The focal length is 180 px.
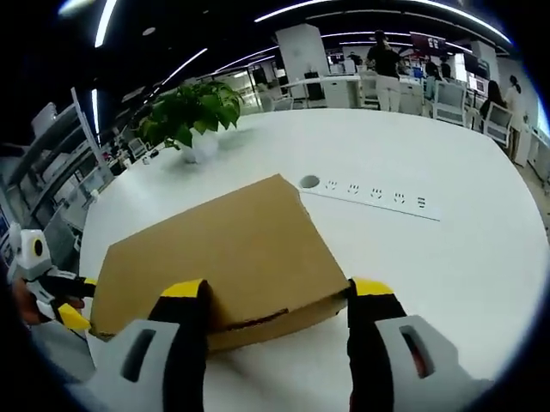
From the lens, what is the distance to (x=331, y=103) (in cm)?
254.0

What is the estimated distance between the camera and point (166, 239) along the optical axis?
6.98 inches

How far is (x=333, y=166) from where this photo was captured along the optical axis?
36.7 centimetres

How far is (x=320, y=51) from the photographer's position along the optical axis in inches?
143.40

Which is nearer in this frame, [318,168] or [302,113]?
[318,168]

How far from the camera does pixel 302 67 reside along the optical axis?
4.093 m

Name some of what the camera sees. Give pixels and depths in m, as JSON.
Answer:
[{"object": "power strip", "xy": [369, 196], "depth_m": 0.276}]

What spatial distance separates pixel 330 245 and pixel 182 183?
1.552 ft

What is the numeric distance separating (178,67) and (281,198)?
21.181 feet

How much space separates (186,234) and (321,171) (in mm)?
287

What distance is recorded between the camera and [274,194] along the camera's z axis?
18.4 cm

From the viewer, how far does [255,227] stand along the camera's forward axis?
15.7cm

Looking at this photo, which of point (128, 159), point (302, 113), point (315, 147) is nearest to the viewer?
point (315, 147)

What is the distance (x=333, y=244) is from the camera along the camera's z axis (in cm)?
23.1

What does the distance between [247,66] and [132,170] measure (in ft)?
17.917

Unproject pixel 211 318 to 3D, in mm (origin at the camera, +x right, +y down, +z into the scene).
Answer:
(-43, 78, 99)

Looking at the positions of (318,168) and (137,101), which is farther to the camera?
(137,101)

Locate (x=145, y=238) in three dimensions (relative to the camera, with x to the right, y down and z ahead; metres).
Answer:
(-0.167, 0.045, 0.187)
